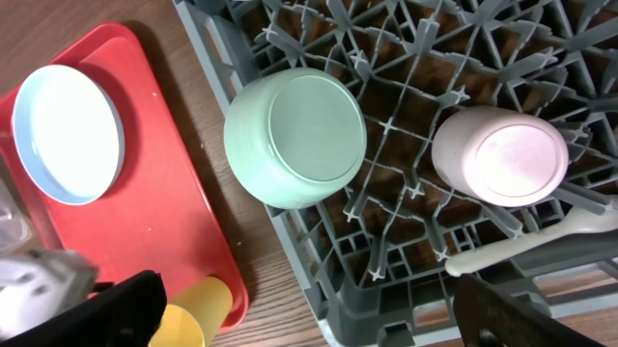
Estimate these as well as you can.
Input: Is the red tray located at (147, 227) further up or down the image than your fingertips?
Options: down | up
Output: up
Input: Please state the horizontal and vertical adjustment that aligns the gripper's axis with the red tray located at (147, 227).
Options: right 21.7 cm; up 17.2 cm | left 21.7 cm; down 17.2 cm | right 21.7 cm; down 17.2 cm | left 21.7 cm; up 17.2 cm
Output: left 21.7 cm; down 17.2 cm
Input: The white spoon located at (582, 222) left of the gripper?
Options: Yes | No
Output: No
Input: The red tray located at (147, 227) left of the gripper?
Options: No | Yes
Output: Yes
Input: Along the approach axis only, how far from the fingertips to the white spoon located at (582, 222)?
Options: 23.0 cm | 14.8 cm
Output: 14.8 cm
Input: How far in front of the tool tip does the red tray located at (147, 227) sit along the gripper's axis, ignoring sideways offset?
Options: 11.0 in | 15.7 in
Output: 11.0 in
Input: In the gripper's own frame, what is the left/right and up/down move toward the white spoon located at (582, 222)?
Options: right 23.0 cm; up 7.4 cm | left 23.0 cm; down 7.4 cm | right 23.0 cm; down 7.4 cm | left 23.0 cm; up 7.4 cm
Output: right 23.0 cm; down 7.4 cm
